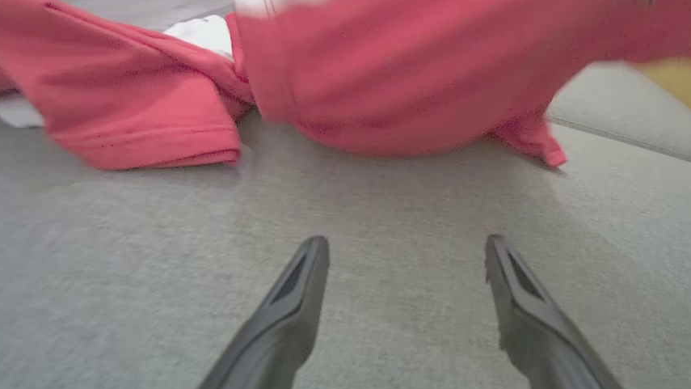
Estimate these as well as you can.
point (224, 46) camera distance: 31.0cm
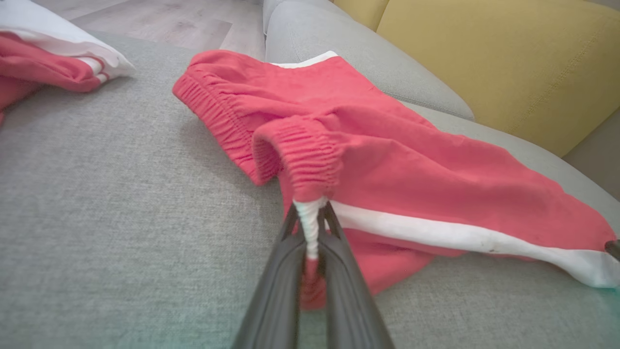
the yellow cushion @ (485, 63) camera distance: 70.8cm
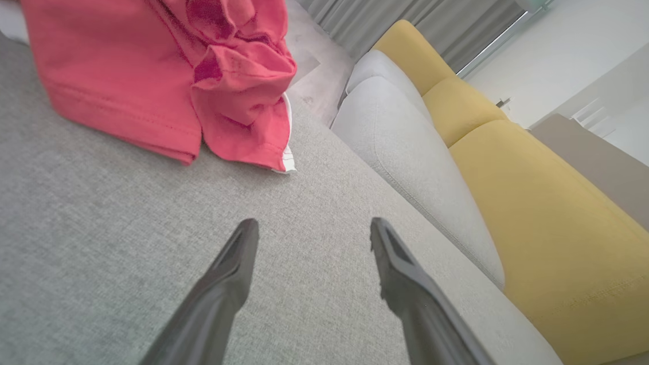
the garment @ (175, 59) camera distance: 17.5cm
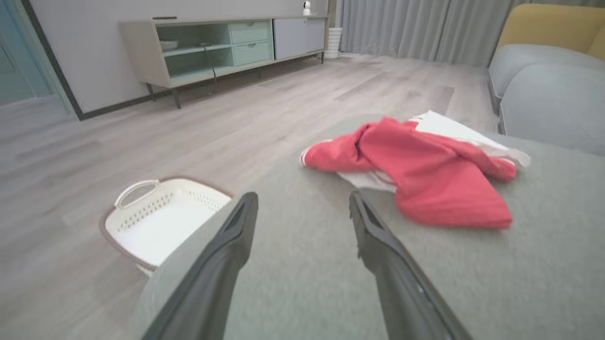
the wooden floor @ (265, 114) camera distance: 144.5cm
